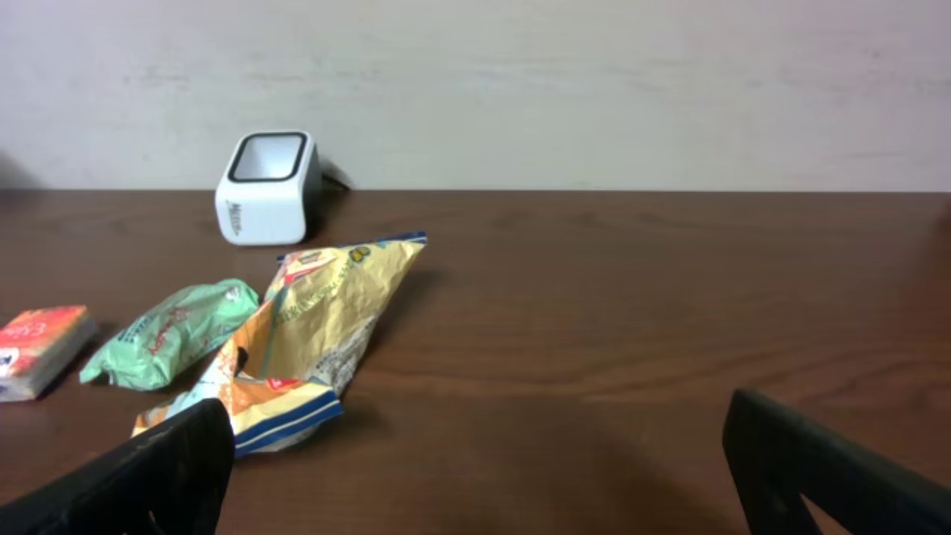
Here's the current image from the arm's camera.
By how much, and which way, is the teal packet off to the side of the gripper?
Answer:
left: 200 millimeters
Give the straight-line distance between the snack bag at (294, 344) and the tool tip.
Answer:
~258 millimeters
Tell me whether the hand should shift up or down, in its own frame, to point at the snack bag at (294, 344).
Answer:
down
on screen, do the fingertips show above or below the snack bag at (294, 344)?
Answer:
below
